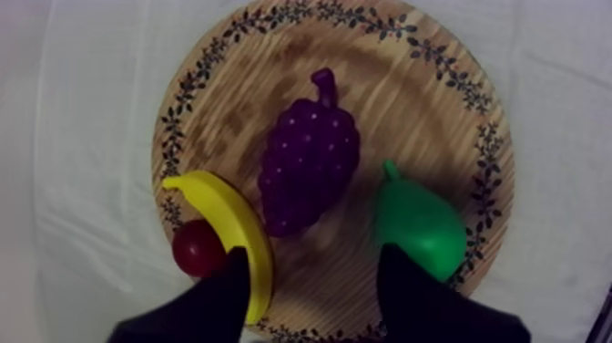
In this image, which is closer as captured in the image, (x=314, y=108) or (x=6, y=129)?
(x=314, y=108)

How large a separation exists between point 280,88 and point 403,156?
11.8 centimetres

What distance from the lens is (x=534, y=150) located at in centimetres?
24.4

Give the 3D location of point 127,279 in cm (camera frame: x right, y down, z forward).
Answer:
(-22.0, 12.9, 38.2)

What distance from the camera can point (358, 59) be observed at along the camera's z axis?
270mm

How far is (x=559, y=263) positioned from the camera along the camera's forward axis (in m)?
0.25

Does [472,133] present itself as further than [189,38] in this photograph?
No

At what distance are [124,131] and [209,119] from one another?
0.12 m

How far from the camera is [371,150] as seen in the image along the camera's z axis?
28.2cm

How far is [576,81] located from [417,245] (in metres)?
0.20

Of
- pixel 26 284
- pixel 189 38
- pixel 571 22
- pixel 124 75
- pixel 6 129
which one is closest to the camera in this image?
pixel 571 22

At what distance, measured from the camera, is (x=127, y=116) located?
0.34 meters

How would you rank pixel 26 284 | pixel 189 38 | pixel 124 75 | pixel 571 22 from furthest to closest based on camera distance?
pixel 26 284 > pixel 124 75 > pixel 189 38 > pixel 571 22

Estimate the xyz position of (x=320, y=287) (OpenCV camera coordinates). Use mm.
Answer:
(13, 103, 310)

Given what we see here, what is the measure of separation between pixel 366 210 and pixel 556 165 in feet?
0.56

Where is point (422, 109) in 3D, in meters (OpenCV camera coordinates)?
(0.091, -0.051, 0.262)

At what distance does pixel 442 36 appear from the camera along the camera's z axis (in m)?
0.24

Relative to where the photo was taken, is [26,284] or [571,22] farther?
[26,284]

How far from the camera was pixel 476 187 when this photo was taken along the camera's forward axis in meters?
0.25

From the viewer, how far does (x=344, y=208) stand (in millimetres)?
295

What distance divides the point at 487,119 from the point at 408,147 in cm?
6.8

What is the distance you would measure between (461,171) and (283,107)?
6.12 inches

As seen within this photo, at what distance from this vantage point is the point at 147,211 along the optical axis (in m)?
0.36
